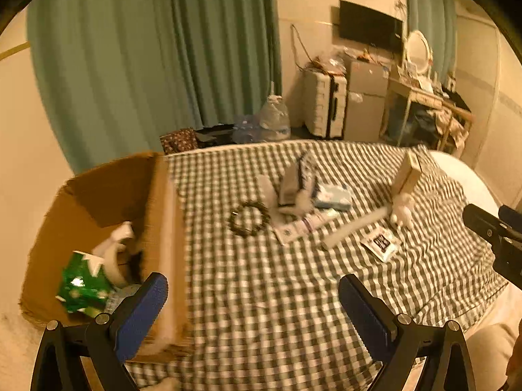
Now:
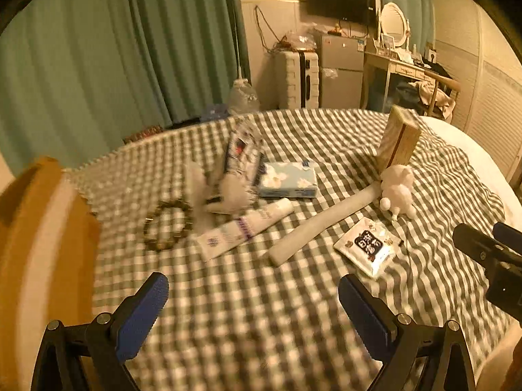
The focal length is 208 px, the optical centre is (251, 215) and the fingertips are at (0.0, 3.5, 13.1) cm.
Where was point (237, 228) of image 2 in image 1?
[303, 225]
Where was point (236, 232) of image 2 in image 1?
[302, 228]
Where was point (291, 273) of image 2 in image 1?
[335, 255]
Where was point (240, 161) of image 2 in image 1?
[306, 181]
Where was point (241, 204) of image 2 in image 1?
[305, 210]
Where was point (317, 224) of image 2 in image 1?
[350, 228]
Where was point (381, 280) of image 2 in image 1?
[388, 263]
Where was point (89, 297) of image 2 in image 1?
[182, 268]
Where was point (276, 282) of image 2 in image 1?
[326, 260]
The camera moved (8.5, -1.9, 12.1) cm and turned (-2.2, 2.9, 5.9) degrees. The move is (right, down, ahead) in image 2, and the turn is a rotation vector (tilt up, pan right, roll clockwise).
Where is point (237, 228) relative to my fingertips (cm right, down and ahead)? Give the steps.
Same point in image 1: (303, 225)
Lens distortion: small
With the camera's turn undone = (303, 225) rotated by (2.2, -2.9, -5.9) degrees = (292, 212)
Parallax in x = 292 - 237 = 55 px
Pixels from centre = 292 - 251 = 41 px
Depth = (focal length * move right - pixels from centre * move ahead) / parallax = (208 * 8.5 - 41 * 12.1) / 55 = (1768 - 496.1) / 55 = 1271.9 / 55 = 23.1 cm
Right of the camera = (x - centre x) * depth / focal length = (237 - 251) * 23.1 / 208 = -1.6 cm
Down from the camera = (y - centre y) * depth / focal length = (228 - 215) * 23.1 / 208 = 1.4 cm
Offset = (right, down, depth) - fingertips = (-1.6, 1.4, 23.1) - (0.0, 3.5, 13.1) = (-1.6, -2.1, 10.0) cm
Between the fingers? no
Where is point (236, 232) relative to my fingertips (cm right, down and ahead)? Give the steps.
Same point in image 1: (302, 228)
Lens distortion: small
With the camera's turn undone = (302, 228) rotated by (2.2, -2.9, -5.9) degrees = (292, 215)
Parallax in x = 292 - 236 = 56 px
Pixels from centre = 292 - 251 = 41 px
Depth = (focal length * move right - pixels from centre * move ahead) / parallax = (208 * 8.5 - 41 * 12.1) / 56 = (1768 - 496.1) / 56 = 1271.9 / 56 = 22.7 cm
Right of the camera = (x - centre x) * depth / focal length = (236 - 251) * 22.7 / 208 = -1.6 cm
Down from the camera = (y - centre y) * depth / focal length = (232 - 215) * 22.7 / 208 = 1.9 cm
Offset = (right, down, depth) - fingertips = (-1.6, 1.9, 22.7) - (0.0, 3.5, 13.1) = (-1.6, -1.6, 9.6) cm
Between the fingers? no
